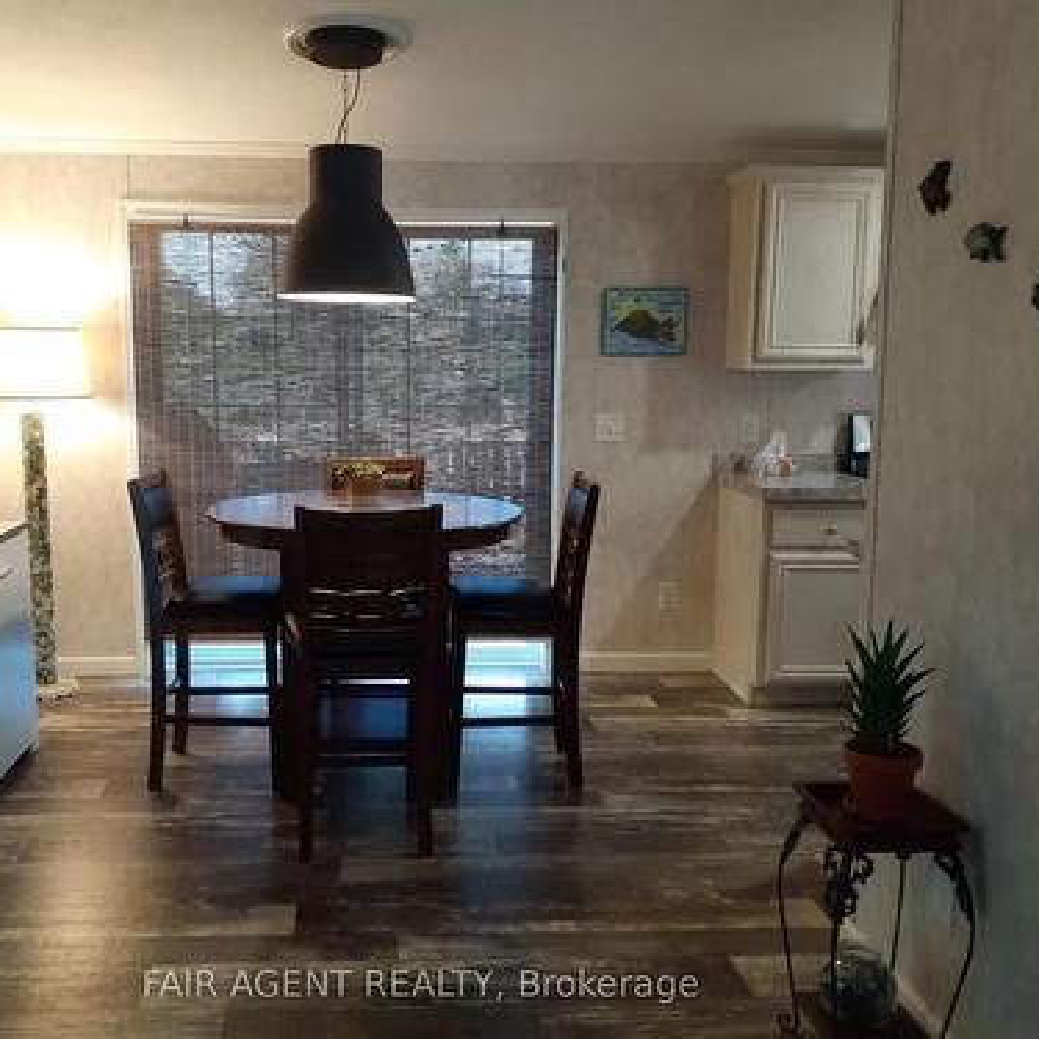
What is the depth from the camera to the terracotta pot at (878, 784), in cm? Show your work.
Edges: (845, 765), (921, 765)
True size parallel to the image plane: about 14.5 cm
Size in pixels = 921 - 845 = 76 px
Focal length: about 970 px
Depth = focal length * true size / size in pixels = 970 * 14.5 / 76 = 185.1 cm
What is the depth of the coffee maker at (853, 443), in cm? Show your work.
Edges: (859, 410), (853, 475)
True size parallel to the image plane: about 30.0 cm
Size in pixels = sqrt((859 - 853)^2 + (475 - 410)^2) = 65 px
Depth = focal length * true size / size in pixels = 970 * 30.0 / 65 = 447.7 cm
